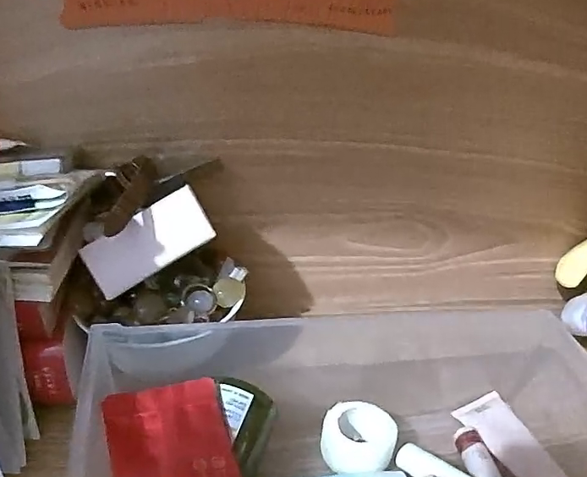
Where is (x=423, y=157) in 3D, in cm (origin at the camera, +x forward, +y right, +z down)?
(36.7, 9.2, -6.1)

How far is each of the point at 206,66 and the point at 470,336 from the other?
23.0 cm

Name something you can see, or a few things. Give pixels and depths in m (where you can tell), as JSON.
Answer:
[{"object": "red pouch", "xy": [187, 472], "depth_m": 0.195}, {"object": "clear plastic bin", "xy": [534, 337]}]

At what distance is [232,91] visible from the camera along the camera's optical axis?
327 millimetres

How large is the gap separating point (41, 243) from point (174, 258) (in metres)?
0.079

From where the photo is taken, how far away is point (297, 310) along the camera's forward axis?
0.399 metres

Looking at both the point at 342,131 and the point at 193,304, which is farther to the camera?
the point at 342,131

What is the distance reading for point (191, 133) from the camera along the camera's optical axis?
0.333 m

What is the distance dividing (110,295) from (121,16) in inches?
6.79

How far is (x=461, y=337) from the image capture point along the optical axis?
280mm

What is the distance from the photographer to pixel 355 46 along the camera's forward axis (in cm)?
32.6

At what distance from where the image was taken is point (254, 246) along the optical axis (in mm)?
374

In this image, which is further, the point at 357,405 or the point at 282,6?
the point at 282,6

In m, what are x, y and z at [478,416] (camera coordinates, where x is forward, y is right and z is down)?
(0.284, 0.112, 0.104)

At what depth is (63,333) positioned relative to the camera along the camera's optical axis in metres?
0.267

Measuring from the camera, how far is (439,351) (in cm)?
28.1

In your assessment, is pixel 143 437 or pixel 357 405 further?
pixel 357 405

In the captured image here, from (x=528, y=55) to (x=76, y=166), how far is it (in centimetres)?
32.3
